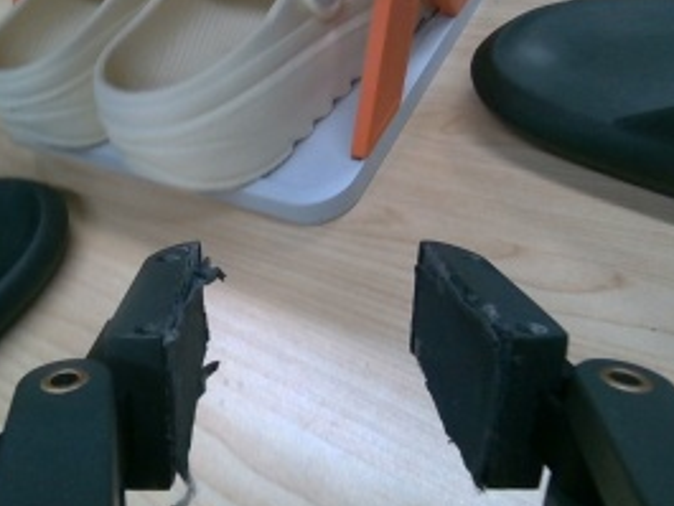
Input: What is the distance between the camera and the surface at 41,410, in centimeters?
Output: 6.0 centimeters
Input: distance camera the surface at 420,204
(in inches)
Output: 9.2 inches
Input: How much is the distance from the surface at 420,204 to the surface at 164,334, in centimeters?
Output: 17.5 centimeters
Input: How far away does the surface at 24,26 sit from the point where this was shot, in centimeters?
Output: 27.9 centimeters
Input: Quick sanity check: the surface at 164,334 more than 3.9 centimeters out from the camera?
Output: yes
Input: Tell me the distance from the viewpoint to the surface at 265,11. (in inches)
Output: 10.7 inches
